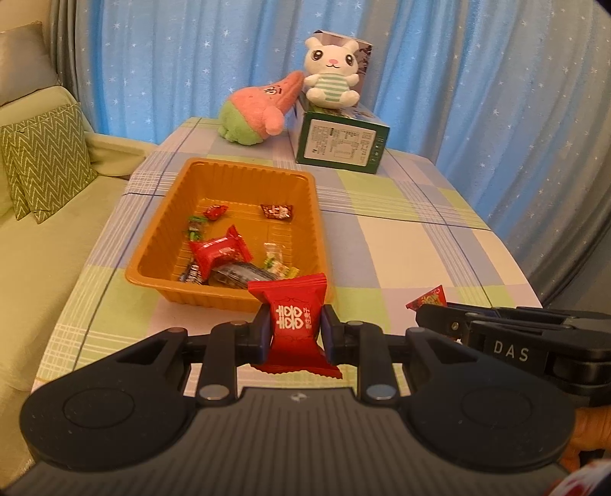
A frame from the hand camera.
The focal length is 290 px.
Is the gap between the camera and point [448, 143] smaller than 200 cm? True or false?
true
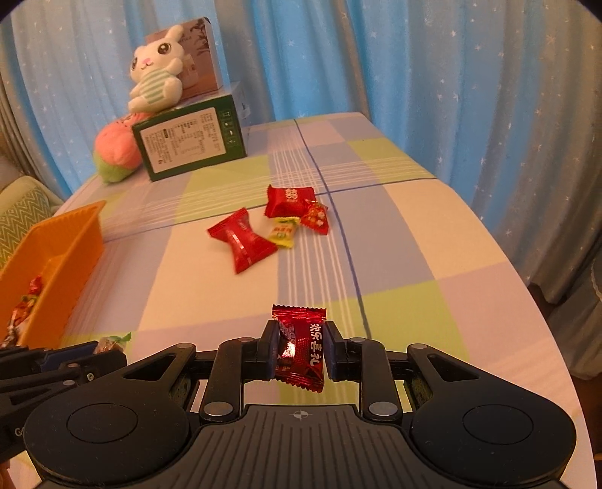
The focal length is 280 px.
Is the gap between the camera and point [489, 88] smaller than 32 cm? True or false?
false
